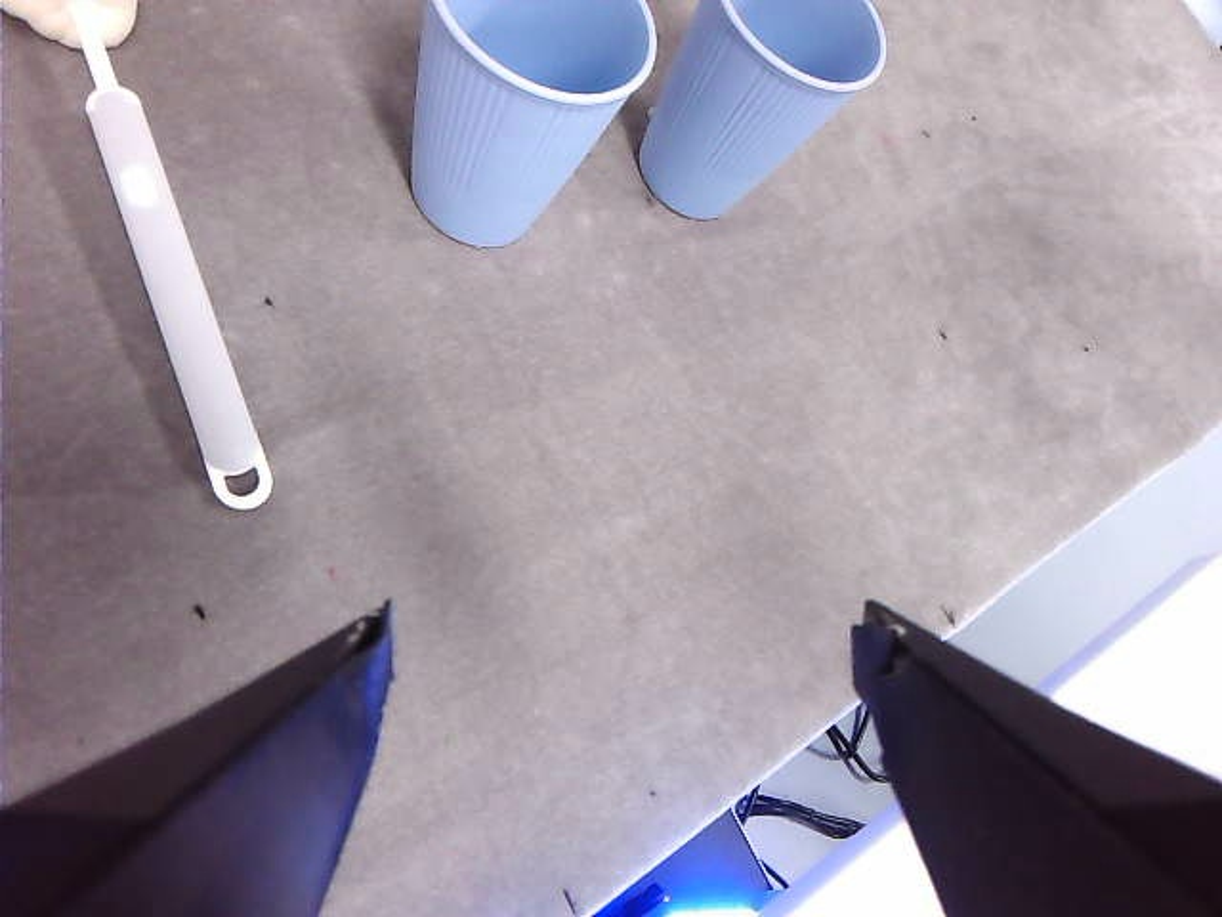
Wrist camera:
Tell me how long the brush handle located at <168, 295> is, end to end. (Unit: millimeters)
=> 165 mm
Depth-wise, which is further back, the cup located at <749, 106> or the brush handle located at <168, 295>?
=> the cup
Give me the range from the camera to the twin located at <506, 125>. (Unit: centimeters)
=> 30.4 cm
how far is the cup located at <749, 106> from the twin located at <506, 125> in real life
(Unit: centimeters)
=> 10.8 cm
